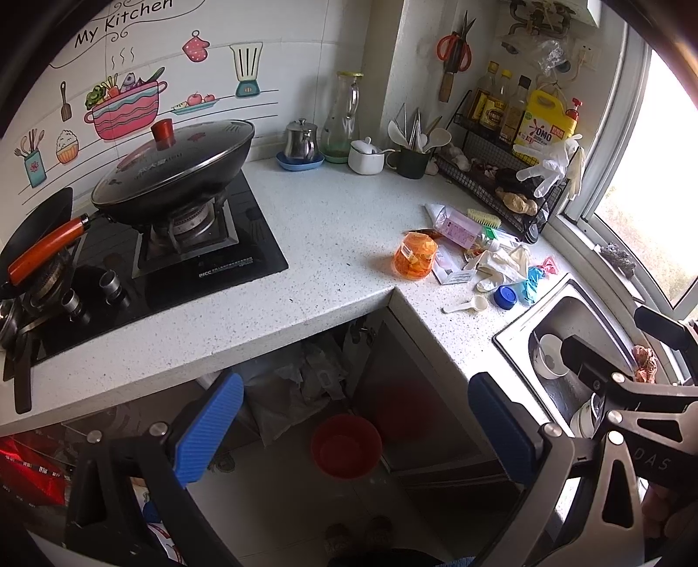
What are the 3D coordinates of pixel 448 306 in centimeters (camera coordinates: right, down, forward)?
(15.0, 2.2, 40.3)

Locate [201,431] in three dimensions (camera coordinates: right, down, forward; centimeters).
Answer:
(-5.2, 4.7, 7.1)

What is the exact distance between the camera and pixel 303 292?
0.385m

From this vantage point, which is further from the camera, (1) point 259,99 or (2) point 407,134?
(2) point 407,134

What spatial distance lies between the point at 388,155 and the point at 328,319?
52.5 cm

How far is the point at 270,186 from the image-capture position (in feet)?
1.877

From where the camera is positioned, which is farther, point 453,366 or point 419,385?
point 419,385

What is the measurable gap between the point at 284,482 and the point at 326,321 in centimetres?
83.0

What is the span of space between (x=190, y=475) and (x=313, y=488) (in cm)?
101.9

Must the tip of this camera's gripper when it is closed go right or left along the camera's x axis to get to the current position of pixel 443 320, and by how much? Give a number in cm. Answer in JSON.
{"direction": "right", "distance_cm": 13.7}

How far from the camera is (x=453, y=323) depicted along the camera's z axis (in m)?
0.385

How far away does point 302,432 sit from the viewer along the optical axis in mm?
948

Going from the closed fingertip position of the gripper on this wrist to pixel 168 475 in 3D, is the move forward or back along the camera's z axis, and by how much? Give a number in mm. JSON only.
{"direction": "back", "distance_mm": 85}

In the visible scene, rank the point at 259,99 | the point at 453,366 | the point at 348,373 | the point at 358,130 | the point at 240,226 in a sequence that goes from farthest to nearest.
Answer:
1. the point at 348,373
2. the point at 358,130
3. the point at 259,99
4. the point at 240,226
5. the point at 453,366

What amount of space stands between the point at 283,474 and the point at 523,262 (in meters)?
1.039

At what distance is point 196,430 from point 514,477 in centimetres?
10.7

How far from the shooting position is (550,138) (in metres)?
0.445

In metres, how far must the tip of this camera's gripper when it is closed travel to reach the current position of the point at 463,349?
0.280

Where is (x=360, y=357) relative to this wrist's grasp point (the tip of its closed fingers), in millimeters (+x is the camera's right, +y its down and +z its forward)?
(18, 129, 537)

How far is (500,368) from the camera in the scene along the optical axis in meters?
0.341

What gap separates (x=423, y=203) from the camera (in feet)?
2.005

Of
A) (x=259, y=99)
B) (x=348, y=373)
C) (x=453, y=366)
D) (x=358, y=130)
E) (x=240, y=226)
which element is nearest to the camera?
(x=453, y=366)

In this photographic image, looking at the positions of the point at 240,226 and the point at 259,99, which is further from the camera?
the point at 259,99

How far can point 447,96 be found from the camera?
568 millimetres

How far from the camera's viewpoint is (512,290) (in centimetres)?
42.7

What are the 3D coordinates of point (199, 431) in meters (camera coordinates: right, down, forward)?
(-0.052, 0.047, 0.070)

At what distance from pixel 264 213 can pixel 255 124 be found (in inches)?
13.17
